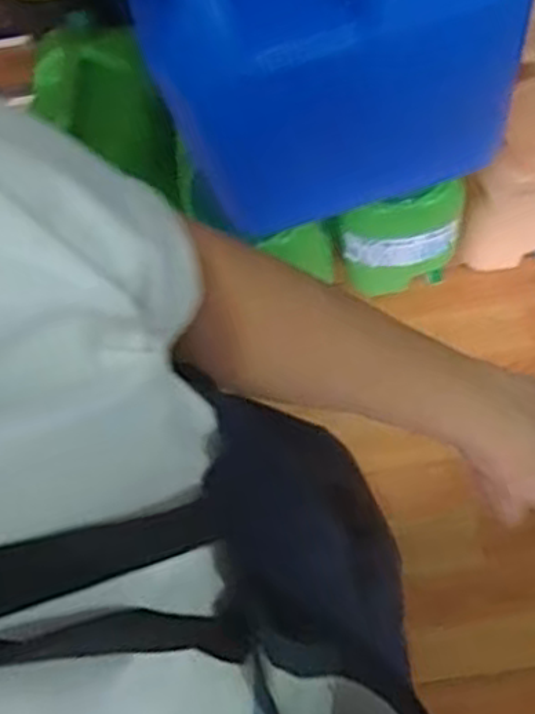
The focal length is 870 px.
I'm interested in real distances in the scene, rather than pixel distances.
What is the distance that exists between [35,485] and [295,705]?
119mm

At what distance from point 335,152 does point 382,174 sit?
8.3cm

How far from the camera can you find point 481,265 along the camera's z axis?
1.350 metres

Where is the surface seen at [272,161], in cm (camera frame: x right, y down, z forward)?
(0.5, -18.8, 82.0)

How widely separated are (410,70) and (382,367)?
0.342 m

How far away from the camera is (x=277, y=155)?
0.809m

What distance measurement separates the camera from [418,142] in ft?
2.724

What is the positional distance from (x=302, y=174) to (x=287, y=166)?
0.026 metres

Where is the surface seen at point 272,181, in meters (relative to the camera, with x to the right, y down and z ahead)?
(0.005, -0.177, 0.858)

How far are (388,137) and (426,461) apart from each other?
0.674 m

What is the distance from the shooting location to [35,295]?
0.723 ft

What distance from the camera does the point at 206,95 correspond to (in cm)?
68.2

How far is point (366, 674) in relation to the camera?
28.5 centimetres

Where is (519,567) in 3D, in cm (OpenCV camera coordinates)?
(37.0, 30.4, 128.6)

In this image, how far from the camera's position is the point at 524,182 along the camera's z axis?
1.018 metres

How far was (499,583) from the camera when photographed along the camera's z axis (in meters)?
1.285

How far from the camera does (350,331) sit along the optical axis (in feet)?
1.527
